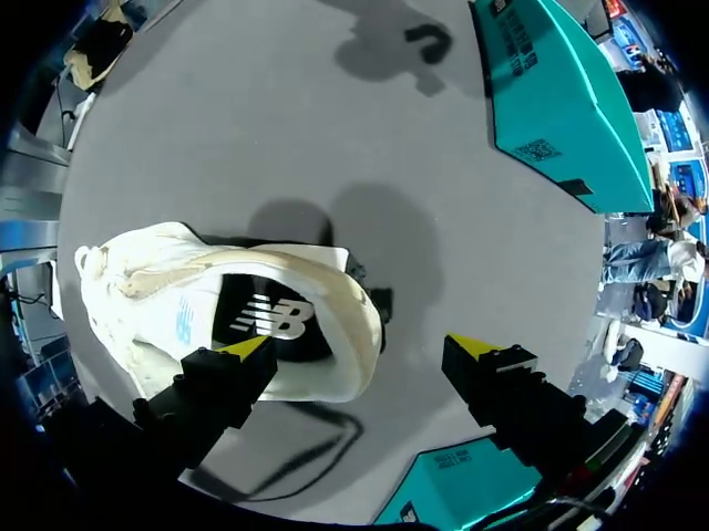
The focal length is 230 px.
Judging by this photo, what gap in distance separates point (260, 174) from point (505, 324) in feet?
0.99

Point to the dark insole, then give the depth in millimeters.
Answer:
(271,321), 148 millimeters

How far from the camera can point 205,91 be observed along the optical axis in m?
0.16

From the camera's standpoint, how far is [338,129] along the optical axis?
0.619ft

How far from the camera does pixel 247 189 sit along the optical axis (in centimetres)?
17.9

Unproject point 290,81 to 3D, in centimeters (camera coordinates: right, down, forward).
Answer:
(-6.7, -17.0, 17.7)

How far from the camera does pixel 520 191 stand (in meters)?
0.22

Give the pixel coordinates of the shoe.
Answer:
(167, 300)

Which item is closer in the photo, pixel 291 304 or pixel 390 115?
pixel 291 304

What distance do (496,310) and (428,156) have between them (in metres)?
0.18

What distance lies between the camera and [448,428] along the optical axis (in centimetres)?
22.8

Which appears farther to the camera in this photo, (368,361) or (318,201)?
(318,201)

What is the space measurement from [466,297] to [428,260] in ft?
0.20

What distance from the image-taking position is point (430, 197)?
20.6 cm

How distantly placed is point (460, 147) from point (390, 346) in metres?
0.21

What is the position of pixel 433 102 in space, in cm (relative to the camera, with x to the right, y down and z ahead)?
(7.8, -16.1, 20.1)

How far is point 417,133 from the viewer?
0.20 metres

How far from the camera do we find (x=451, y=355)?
93mm

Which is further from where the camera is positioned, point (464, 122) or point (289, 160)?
point (464, 122)
